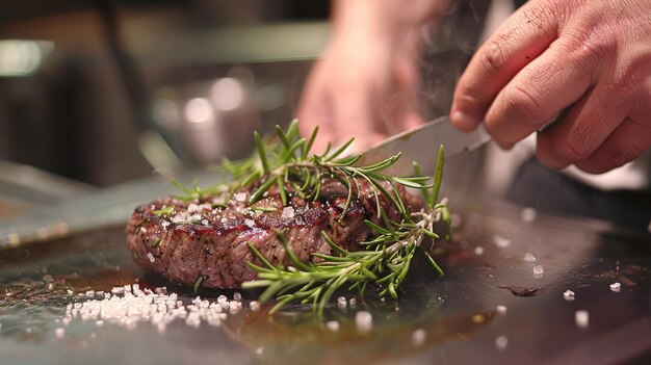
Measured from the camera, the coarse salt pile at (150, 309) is 41 cm away.
